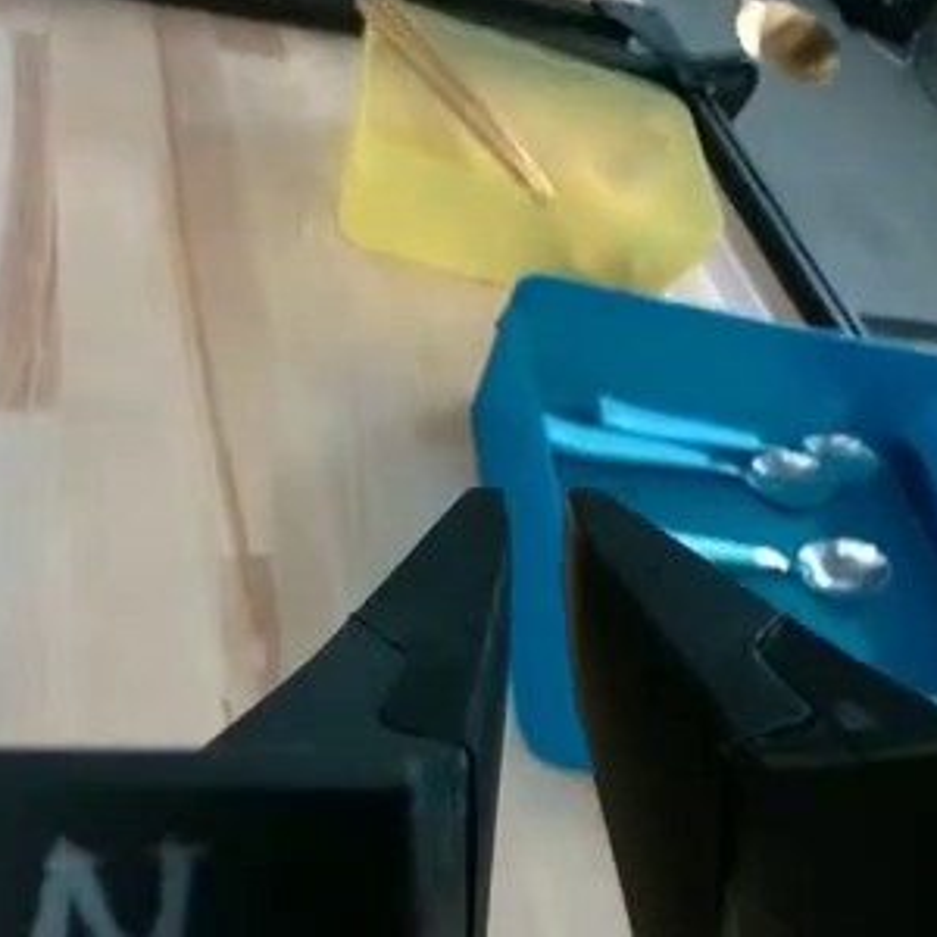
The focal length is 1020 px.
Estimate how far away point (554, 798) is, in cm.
34.6
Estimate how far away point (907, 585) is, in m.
0.47
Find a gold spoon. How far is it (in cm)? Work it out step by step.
Position in the image: (788, 42)
Endpoints: (734, 12), (834, 62)
Apparent span = √((834 − 734)² + (62 − 12)²) = 112 px
Real span ≈ 5.2 cm
Depth = focal length × real span / apparent span = 1020 × 5.2 / 112 = 47.4 cm
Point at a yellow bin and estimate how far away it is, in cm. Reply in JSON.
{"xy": [441, 207], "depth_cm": 47.2}
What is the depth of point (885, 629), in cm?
44.9
